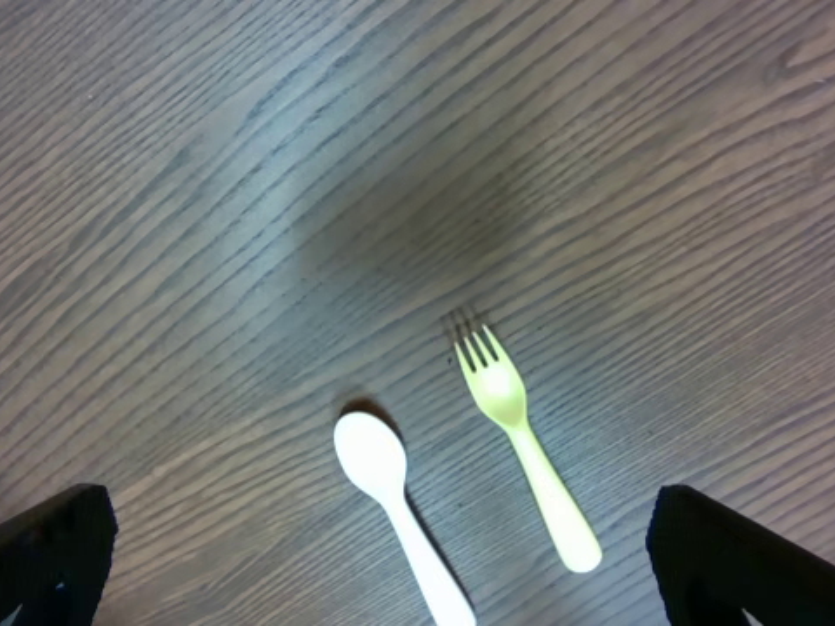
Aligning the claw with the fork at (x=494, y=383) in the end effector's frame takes 6.0 cm right and 7.8 cm down.
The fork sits 28.1 cm from the camera.
